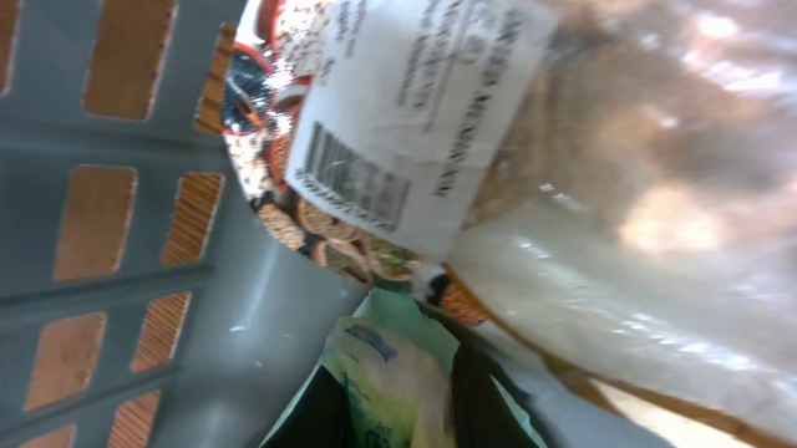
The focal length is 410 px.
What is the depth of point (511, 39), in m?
0.061
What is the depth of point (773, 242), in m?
0.064
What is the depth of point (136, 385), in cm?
11.5
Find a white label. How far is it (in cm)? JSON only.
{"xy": [421, 81], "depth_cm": 6.7}
